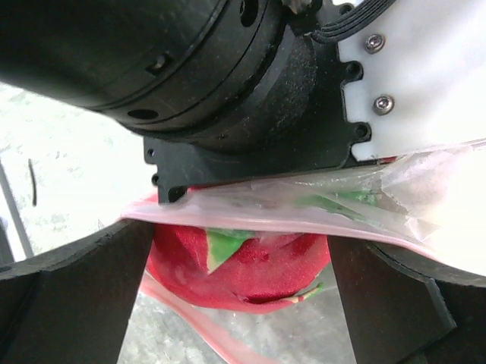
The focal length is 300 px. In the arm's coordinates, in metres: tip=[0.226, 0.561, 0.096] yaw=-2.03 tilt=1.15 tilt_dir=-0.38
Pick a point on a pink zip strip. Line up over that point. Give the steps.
Pink zip strip: pixel (304, 220)
Going straight down, the gripper lands at: (238, 217)
Gap right in the picture ~ 0.033 m
Gap up in the picture ~ -0.006 m
Picture right, in the arm's axes = (cos(yaw), sin(yaw)) = (cos(-2.03), sin(-2.03)) = (-0.443, -0.896)
Picture up, in the arm's axes = (-sin(yaw), cos(yaw)) = (0.896, -0.443)
Move = gap right * picture right + gap up * picture up = 0.033 * (-0.443, -0.896) + (-0.006) * (0.896, -0.443) = (-0.020, -0.027) m
New position = tip + move = (0.226, 0.561) + (-0.020, -0.027) = (0.206, 0.534) m
Distance to move = sqrt((-0.020)**2 + (-0.027)**2) = 0.034 m
Lined up already (within 0.02 m)? 0.034 >= 0.02, so no
